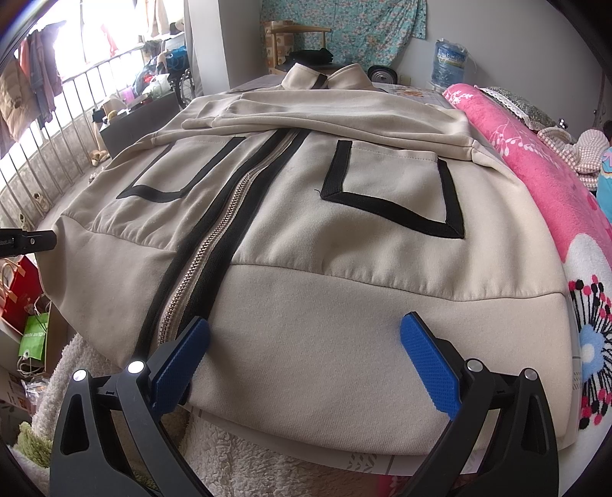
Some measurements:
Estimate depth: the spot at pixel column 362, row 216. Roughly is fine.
I'd say 15 centimetres.
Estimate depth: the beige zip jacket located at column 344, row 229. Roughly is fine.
I'd say 15 centimetres.
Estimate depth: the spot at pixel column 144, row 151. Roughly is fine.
I'd say 27 centimetres.
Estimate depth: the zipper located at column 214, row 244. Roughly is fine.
I'd say 15 centimetres.
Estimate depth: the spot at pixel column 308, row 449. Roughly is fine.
I'd say 8 centimetres.
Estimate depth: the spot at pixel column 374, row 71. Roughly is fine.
I'd say 135 centimetres.
